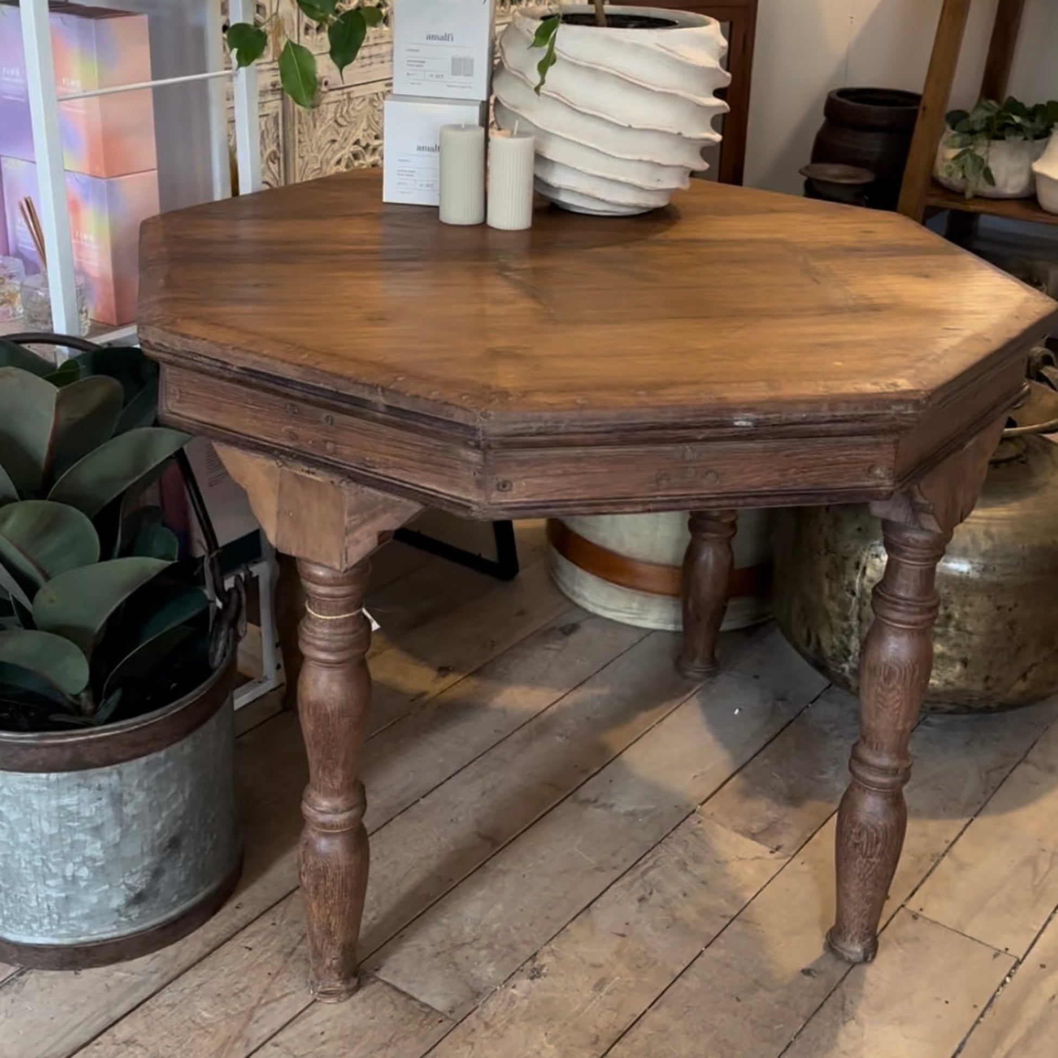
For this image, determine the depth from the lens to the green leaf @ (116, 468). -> about 237 centimeters
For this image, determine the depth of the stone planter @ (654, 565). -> about 327 centimeters
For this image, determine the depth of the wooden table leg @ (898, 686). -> about 243 centimeters
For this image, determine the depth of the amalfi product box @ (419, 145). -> about 268 centimeters
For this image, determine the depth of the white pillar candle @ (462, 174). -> about 262 centimeters
